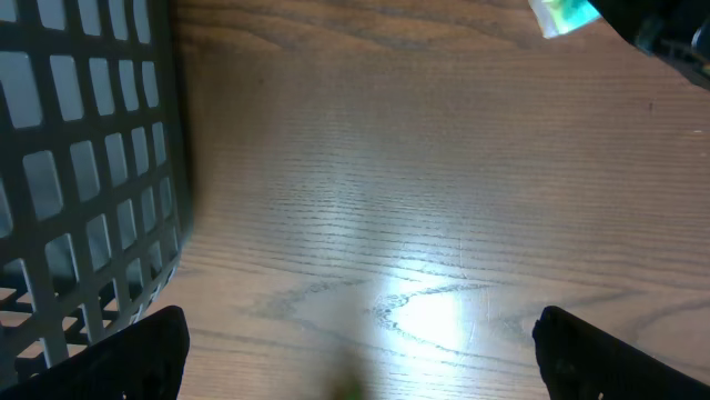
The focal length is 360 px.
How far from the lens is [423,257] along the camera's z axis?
29.3 cm

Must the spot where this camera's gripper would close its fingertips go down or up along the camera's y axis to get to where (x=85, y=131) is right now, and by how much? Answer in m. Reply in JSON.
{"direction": "up", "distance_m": 0.065}

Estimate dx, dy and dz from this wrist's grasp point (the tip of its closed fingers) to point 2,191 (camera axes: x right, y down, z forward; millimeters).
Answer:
(-122, -37, 28)

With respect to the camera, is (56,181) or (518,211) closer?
(56,181)

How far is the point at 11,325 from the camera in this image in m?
0.128

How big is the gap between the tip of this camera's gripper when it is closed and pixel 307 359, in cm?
27.1

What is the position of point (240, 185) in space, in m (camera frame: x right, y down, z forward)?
(-0.094, -0.013, 0.287)

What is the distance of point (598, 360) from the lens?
0.069 metres

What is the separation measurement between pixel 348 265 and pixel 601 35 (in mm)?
241

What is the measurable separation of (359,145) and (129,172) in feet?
0.487

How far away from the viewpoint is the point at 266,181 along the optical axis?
0.284 metres

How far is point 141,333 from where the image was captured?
79 mm

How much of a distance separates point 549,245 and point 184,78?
305 millimetres

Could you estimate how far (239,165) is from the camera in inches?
11.09

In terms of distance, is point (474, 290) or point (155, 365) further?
point (474, 290)

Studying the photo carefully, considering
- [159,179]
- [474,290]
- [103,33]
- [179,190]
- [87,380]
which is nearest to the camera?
[87,380]

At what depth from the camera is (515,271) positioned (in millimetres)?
289

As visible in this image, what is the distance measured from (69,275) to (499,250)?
27.1cm

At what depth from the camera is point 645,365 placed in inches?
2.57

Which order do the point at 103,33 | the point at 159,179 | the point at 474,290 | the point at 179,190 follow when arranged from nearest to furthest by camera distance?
1. the point at 103,33
2. the point at 159,179
3. the point at 179,190
4. the point at 474,290

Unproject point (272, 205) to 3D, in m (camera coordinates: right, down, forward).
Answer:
(-0.069, 0.003, 0.290)

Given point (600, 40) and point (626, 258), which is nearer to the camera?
point (600, 40)

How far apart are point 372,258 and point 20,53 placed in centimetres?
23.7

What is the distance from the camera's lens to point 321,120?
26.5 centimetres

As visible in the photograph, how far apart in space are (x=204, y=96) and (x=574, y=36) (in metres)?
0.260

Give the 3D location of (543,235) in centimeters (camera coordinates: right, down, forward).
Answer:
(14.3, 2.6, 27.8)

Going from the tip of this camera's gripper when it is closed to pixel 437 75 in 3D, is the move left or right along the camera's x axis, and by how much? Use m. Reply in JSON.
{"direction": "right", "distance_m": 0.056}
